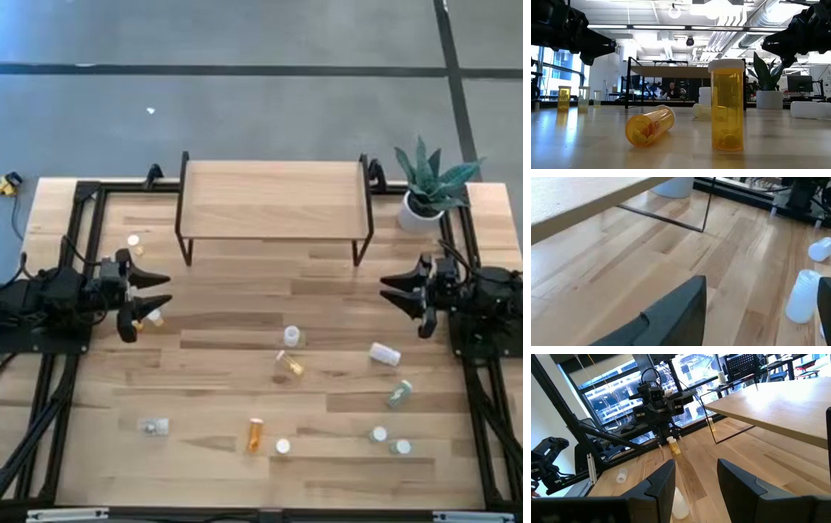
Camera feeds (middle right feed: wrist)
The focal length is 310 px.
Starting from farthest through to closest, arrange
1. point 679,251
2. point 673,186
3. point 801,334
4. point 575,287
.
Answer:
point 673,186 → point 679,251 → point 575,287 → point 801,334

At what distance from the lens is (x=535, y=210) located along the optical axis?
19.0 cm

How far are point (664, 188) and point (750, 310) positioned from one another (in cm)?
38.2

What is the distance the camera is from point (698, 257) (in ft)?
1.540

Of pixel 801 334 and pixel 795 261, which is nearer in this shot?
pixel 801 334

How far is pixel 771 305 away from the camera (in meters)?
0.384

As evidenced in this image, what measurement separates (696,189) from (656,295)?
0.443m

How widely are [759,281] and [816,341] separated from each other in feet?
0.392

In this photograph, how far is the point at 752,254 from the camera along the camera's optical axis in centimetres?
50.0

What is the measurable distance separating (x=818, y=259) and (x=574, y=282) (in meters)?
0.379

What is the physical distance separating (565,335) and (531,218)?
0.521 feet

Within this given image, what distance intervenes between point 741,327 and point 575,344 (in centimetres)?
16.6

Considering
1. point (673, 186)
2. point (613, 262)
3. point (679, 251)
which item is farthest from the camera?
point (673, 186)

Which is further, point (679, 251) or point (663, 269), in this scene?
point (679, 251)

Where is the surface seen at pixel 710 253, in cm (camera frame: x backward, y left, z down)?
(-48.3, -4.7, -1.3)

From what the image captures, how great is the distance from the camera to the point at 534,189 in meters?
0.216

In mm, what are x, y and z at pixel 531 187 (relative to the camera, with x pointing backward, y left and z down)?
(-218, 96, -49)

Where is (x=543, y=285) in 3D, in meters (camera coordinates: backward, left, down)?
(-0.369, 0.146, 0.025)

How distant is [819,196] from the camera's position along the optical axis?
675 millimetres

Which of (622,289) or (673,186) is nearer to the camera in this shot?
(622,289)

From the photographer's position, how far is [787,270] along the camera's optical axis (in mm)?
470

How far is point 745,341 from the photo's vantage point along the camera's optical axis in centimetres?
32.6

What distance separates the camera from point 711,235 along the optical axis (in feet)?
1.770
